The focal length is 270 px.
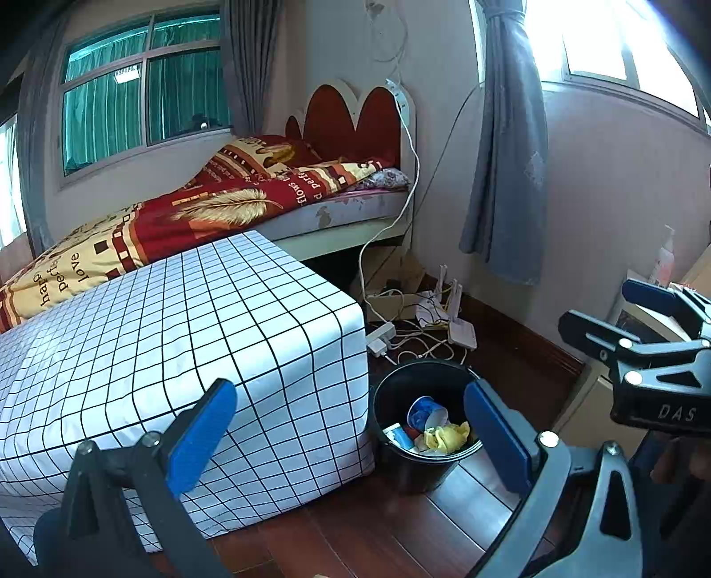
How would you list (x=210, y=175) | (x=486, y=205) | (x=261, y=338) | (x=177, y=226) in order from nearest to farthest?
(x=261, y=338) < (x=177, y=226) < (x=486, y=205) < (x=210, y=175)

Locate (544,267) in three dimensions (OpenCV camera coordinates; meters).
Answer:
(0.671, -0.123, 0.750)

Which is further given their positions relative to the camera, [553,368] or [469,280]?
[469,280]

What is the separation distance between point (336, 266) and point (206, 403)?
45.81 inches

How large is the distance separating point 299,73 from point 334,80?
2.050 ft

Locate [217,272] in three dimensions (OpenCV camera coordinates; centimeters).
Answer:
(-26.1, -6.2, 49.7)

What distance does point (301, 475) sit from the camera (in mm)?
407

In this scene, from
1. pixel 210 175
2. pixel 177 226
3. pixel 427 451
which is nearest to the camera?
pixel 427 451

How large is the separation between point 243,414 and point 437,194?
42.02 inches

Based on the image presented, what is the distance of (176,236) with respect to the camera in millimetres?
640

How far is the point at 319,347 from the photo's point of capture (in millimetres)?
335

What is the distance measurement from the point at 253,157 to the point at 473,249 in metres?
1.337

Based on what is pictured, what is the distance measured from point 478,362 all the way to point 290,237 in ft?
2.547

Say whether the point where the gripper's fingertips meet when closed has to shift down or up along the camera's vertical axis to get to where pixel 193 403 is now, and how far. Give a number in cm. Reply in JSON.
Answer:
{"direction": "down", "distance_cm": 7.5}

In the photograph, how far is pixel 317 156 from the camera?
5.040 feet

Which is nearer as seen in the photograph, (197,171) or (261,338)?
(261,338)

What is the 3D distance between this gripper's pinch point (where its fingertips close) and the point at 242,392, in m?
0.208

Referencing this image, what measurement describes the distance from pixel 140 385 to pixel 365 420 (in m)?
0.349

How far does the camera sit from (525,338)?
0.870 meters

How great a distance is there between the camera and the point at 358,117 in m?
1.171

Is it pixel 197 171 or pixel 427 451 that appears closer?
pixel 427 451

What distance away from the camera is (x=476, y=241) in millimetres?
806

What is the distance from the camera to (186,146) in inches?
62.60

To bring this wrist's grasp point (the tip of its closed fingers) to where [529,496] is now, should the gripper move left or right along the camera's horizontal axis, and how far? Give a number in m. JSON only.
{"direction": "right", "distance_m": 0.047}

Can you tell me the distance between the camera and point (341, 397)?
0.391 m

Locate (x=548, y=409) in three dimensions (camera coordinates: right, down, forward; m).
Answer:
(0.633, 0.335, 0.638)

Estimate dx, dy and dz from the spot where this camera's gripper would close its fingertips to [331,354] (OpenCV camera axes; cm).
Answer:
(-2.2, 3.3, 22.4)
